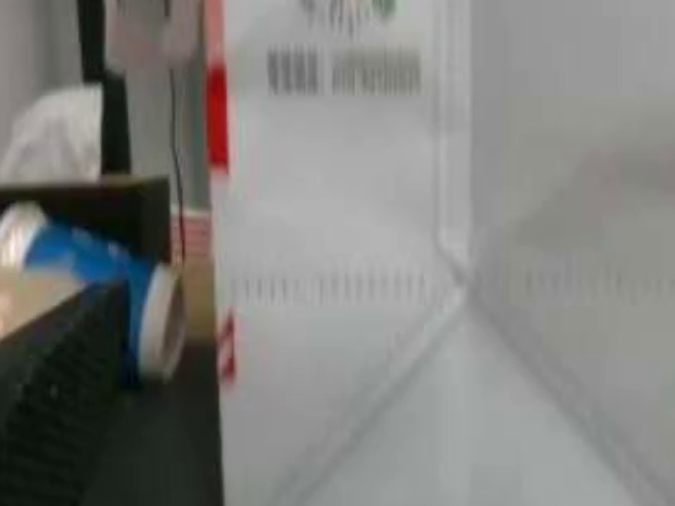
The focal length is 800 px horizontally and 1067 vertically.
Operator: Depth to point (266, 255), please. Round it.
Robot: 30 cm from the camera.
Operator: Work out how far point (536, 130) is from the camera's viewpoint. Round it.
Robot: 28 cm, roughly.
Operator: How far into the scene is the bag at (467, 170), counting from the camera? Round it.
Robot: Around 29 cm.
